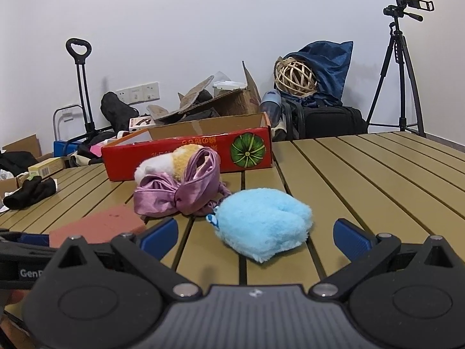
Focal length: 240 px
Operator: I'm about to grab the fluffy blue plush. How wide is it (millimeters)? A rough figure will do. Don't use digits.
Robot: seventy-nine millimetres
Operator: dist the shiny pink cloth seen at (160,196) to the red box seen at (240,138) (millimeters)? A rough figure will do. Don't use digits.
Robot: one hundred seventy-three millimetres
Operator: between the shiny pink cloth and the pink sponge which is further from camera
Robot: the shiny pink cloth
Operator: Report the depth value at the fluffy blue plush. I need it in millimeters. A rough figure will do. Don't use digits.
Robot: one hundred eighty-five millimetres
